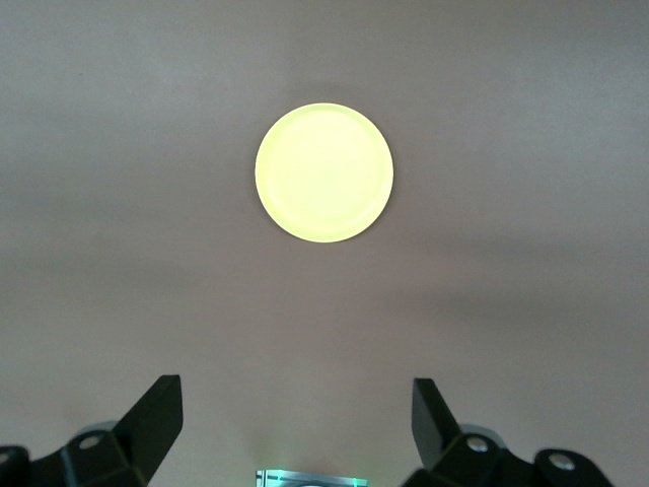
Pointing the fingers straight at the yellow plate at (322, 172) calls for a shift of 0.3 in to the right and 4.5 in up.
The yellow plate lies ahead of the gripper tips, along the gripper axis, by 15.5 in.
